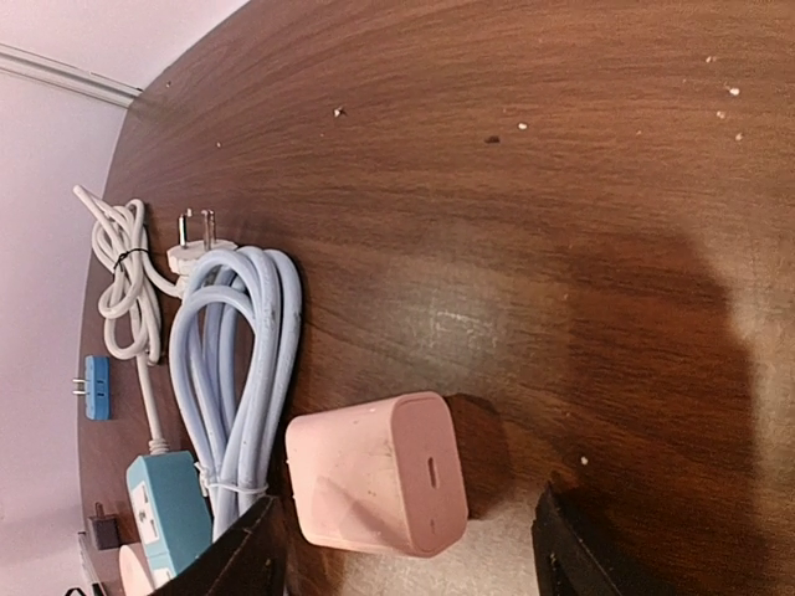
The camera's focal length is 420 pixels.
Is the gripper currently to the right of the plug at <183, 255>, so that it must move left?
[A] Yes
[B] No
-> A
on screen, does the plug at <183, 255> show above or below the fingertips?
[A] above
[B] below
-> A
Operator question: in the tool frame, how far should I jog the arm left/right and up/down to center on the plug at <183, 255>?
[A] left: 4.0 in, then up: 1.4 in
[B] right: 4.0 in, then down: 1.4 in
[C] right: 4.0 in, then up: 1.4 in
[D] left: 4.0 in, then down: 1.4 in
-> A
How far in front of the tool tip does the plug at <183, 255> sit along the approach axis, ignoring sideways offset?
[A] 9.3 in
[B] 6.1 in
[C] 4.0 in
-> C
